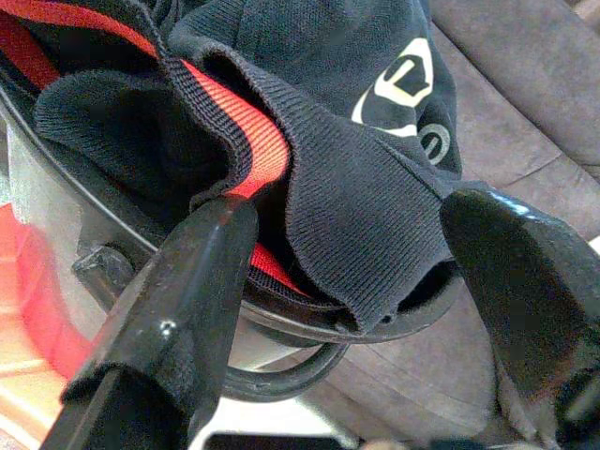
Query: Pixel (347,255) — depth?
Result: Approximately 12.9 centimetres.
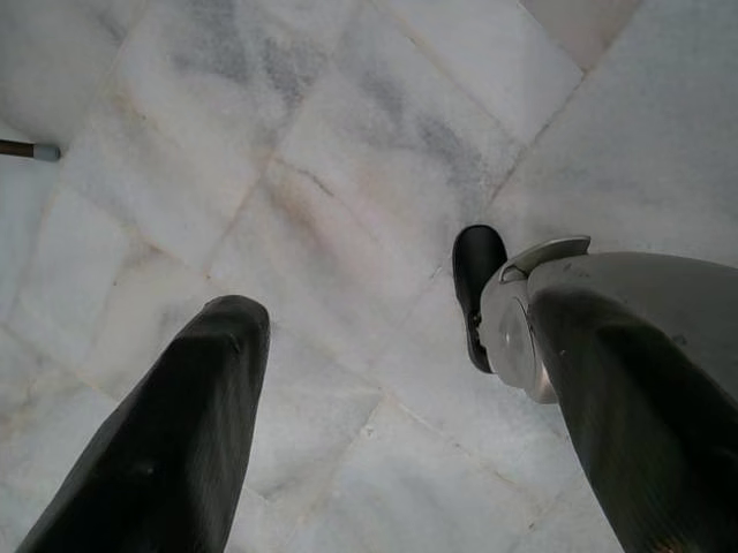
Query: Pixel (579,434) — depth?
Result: Approximately 8.5 centimetres.
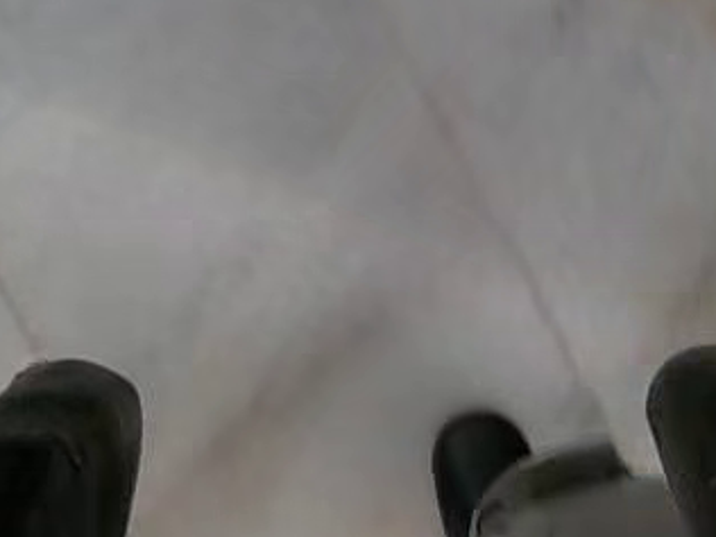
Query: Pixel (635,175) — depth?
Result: Approximately 63.2 centimetres.
